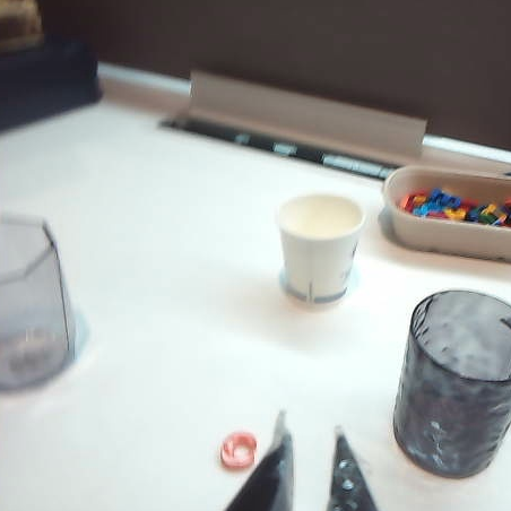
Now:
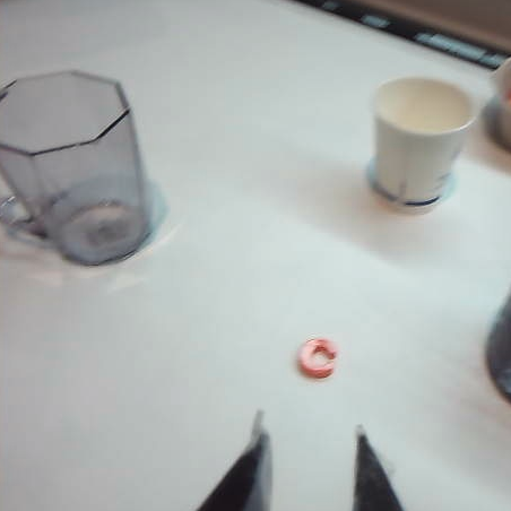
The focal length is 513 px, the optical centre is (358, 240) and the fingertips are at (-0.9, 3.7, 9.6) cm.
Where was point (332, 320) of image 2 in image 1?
[250, 414]
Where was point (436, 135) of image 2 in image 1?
[333, 239]
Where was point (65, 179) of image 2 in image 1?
out of view
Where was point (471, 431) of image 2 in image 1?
[385, 496]
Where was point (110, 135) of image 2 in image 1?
[37, 271]
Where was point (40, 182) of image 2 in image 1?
out of view
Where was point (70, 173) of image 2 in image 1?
out of view
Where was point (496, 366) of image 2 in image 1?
[401, 433]
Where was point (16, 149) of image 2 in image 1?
out of view
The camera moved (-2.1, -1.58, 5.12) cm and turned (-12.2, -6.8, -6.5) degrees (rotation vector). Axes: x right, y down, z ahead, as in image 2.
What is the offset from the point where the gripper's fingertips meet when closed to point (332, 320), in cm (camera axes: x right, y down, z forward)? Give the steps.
Match in image 1: (250, 414)
Lens distortion: small
With the camera's turn undone = (250, 414) rotated by (12.2, 6.8, 6.5) degrees = (304, 288)
Parallax in y = 288 - 320 = -32 px
Pixels from centre = 288 - 240 = 48 px
Depth = (focal length * move down - pixels from centre * move ahead) / parallax = (513 * (-1.58) - 48 * 5.12) / (-32) = (-810.54 - 245.76) / (-32) = -1056.3 / (-32) = 33.0 cm
Right of the camera = (x - centre x) * depth / focal length = (332 - 358) * 33.0 / 513 = -1.7 cm
Down from the camera = (y - centre y) * depth / focal length = (320 - 240) * 33.0 / 513 = 5.1 cm
Offset = (right, down, depth) - fingertips = (-1.7, 5.1, 33.0) - (-0.9, 3.7, 9.6) = (-0.8, 1.4, 23.4) cm
Would the fingertips close on that exact spot? no
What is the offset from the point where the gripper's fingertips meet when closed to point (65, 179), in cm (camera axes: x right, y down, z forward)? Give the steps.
Match in image 1: out of view, so can't triangulate
Depth ~ 27.8 cm
Right of the camera = (x - centre x) * depth / focal length = (65 - 358) * 27.8 / 513 = -15.9 cm
Down from the camera = (y - centre y) * depth / focal length = (179 - 240) * 27.8 / 513 = -3.3 cm
Offset = (right, down, depth) - fingertips = (-15.9, -3.3, 27.8) - (-0.9, 3.7, 9.6) = (-15.0, -7.0, 18.2) cm
Would the fingertips close on that exact spot? no
